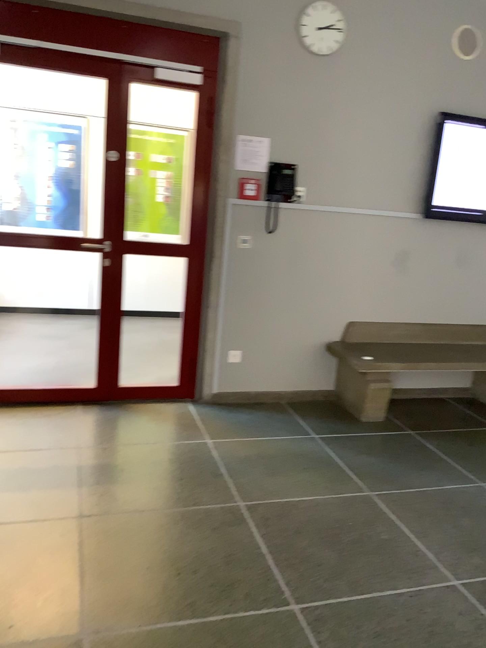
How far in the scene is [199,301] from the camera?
3674 mm

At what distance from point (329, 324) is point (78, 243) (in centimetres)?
185

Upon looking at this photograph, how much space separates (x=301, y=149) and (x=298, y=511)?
233 cm

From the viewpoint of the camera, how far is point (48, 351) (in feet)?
11.8

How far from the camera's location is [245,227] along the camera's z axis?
3652 mm

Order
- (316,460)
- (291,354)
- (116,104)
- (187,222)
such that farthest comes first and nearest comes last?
1. (291,354)
2. (187,222)
3. (116,104)
4. (316,460)

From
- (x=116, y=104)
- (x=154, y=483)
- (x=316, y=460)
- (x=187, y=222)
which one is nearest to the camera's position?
(x=154, y=483)

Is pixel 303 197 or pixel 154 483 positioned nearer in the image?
pixel 154 483

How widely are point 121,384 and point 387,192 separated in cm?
232

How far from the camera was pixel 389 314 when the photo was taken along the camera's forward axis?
4.11 meters

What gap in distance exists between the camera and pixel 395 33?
11.9 ft

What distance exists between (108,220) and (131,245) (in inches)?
8.5

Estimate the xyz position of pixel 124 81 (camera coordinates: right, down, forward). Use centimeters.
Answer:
(-71, -142, 326)

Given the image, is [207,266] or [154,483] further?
[207,266]

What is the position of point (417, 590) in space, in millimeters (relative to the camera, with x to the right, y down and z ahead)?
(673, 1046, 2068)

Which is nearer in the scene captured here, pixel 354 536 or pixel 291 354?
pixel 354 536

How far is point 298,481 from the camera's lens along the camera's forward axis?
9.25 feet

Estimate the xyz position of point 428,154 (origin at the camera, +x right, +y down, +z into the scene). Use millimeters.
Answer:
(1334, -1166, 3873)

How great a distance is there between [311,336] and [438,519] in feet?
5.53

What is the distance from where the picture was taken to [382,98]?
12.2ft

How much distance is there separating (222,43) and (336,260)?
162 centimetres

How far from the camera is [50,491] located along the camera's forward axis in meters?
2.51

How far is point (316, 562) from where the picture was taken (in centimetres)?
218
